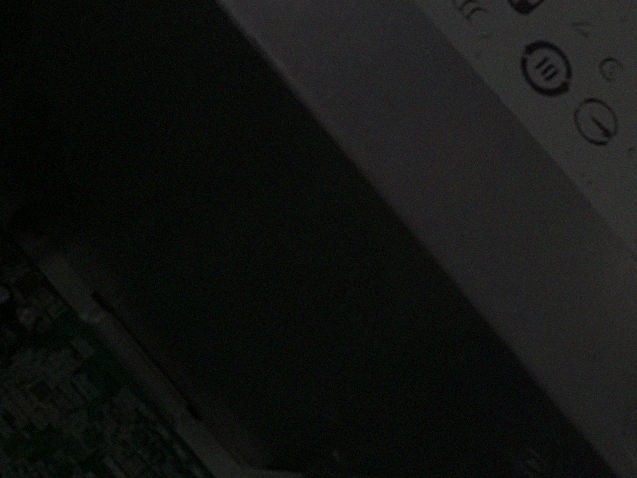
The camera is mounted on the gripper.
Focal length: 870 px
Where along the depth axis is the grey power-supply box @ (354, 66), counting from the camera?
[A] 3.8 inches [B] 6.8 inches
A
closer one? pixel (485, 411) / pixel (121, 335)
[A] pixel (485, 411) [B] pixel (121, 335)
A
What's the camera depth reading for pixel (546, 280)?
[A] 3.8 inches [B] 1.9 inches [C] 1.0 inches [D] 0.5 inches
A
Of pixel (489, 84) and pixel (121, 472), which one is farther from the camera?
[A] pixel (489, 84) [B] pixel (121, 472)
B
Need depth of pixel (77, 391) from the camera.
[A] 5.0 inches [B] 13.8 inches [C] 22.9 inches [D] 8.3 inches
D
